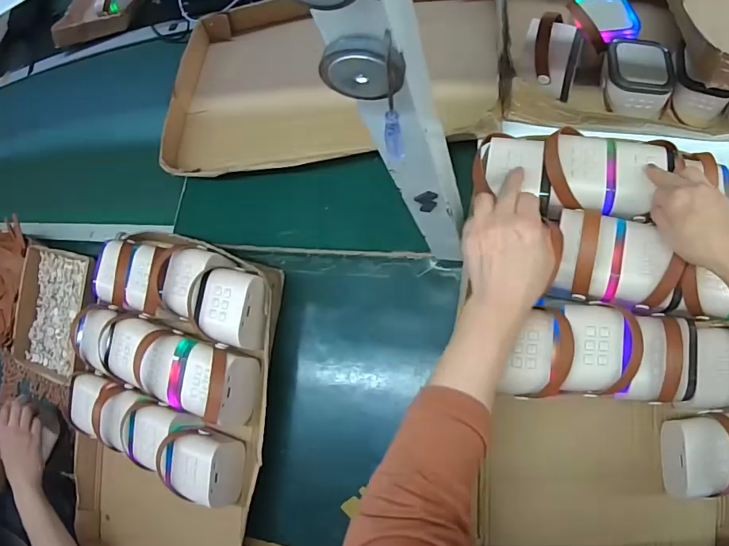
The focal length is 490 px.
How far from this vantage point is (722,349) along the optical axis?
38.1cm

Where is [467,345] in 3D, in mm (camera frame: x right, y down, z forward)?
(85, 61, 401)

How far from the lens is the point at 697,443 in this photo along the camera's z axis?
364 mm

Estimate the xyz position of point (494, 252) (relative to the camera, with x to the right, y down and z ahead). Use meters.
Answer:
(0.111, -0.017, 0.408)

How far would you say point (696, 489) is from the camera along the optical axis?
35.7cm

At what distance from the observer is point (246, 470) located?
0.60 metres

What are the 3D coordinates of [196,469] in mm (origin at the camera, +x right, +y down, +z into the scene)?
(-215, 229, 529)

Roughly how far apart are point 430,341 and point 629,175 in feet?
0.98

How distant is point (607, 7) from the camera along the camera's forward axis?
1.719ft

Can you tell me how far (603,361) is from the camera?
1.351 ft

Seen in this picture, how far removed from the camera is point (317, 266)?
2.066 ft

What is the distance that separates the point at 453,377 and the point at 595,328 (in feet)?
0.49

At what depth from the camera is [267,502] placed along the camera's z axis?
0.59m

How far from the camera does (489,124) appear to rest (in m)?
0.56

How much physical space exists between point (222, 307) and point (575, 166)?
0.43 metres
